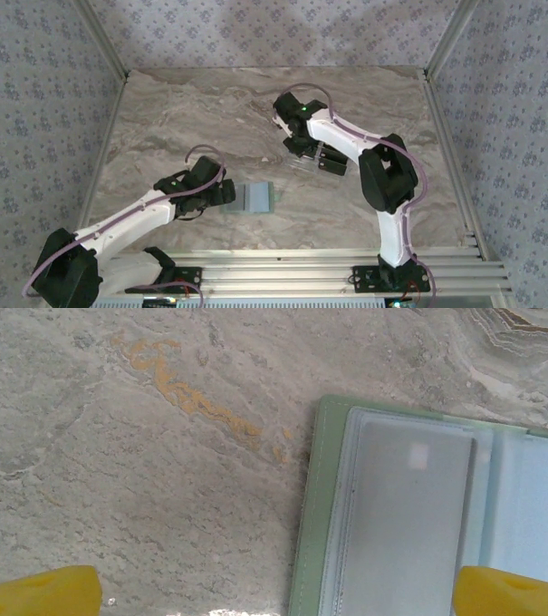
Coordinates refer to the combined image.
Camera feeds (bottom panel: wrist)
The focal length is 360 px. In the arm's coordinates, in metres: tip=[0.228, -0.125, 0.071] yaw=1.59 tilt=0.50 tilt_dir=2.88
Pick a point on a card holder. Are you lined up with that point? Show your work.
Card holder: at (394, 525)
Going straight down, the gripper lands at: (255, 540)
Gap right in the image ≈ 0.057 m
Gap up in the image ≈ 0.006 m
Image right, in the arm's axes = (cos(yaw), sin(yaw)) = (cos(1.59), sin(1.59)) = (-0.019, 1.000)
Image up, in the arm's axes = (-sin(yaw), cos(yaw)) = (-1.000, -0.019)
Move = gap right × image right + gap up × image up = 0.057 × (-0.019, 1.000) + 0.006 × (-1.000, -0.019) = (-0.007, 0.057) m
Target = tip + move = (0.228, -0.125) + (-0.007, 0.057) = (0.221, -0.068) m
Length of the move = √((-0.007)² + 0.057²) = 0.057 m
Lined up (within 0.02 m)? 0.057 ≥ 0.02, so no
